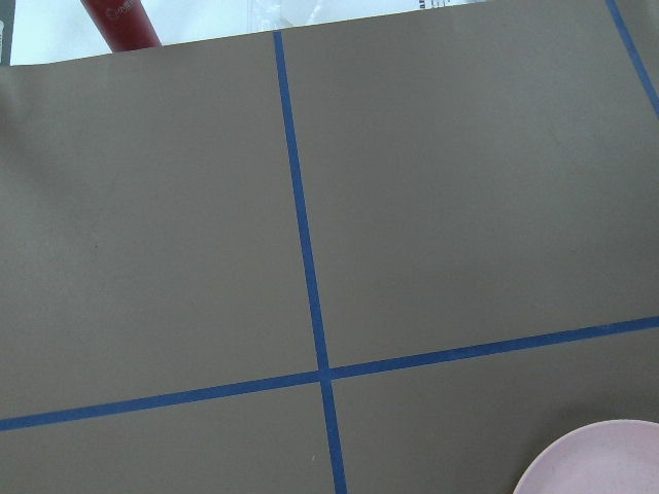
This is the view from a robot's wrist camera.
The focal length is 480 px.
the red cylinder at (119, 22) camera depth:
23.0 inches
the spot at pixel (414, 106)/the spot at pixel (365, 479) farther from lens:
The spot at pixel (414, 106)
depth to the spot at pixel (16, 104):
21.2 inches
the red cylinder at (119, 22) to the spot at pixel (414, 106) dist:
14.7 inches
